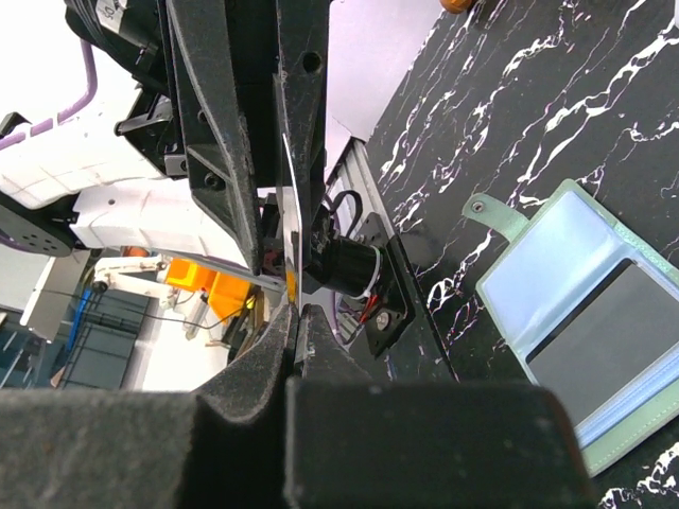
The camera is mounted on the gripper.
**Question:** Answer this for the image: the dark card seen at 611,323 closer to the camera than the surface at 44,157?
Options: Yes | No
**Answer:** Yes

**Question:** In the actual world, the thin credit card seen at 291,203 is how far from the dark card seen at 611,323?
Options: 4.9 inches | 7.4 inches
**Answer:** 7.4 inches

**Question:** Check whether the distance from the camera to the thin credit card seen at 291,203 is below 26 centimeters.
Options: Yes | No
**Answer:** Yes

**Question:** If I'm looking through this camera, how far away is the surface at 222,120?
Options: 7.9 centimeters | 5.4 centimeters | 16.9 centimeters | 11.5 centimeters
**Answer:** 16.9 centimeters

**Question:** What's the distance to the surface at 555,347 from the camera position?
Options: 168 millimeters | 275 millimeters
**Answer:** 275 millimeters

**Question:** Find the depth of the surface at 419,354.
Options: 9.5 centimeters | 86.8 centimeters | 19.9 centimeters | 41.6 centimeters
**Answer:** 41.6 centimeters

